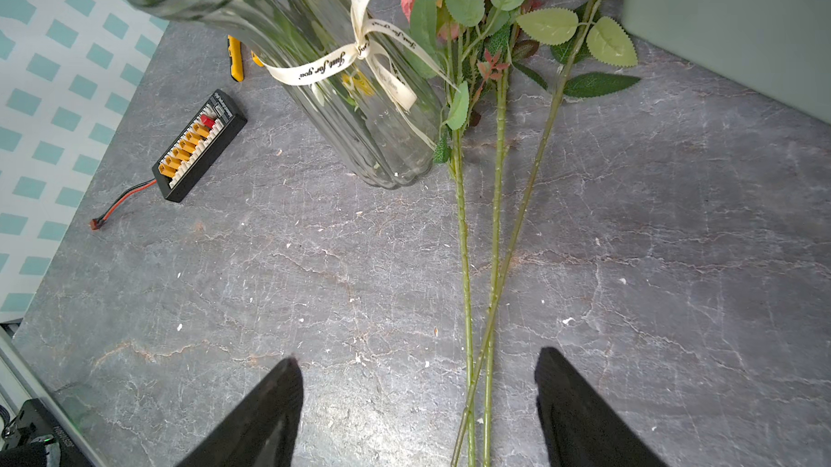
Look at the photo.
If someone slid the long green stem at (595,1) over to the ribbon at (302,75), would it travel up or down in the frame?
Down

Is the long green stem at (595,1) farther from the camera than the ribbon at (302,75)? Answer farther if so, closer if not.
Farther

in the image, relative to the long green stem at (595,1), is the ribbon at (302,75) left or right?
Left

